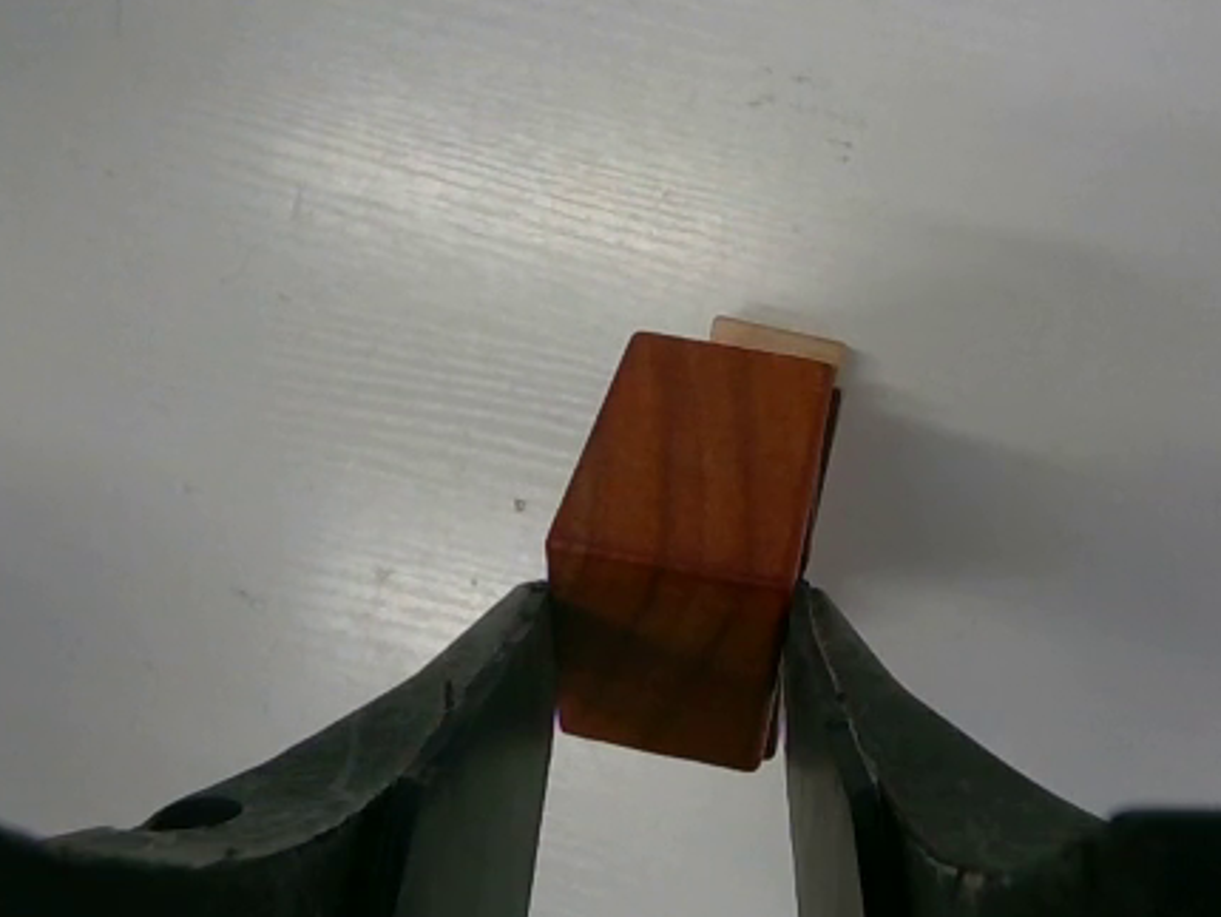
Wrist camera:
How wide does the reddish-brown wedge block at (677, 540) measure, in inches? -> Roughly 1.2 in
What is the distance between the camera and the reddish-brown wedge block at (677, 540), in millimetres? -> Roughly 133 mm
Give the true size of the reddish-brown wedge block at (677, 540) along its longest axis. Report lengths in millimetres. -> Roughly 57 mm
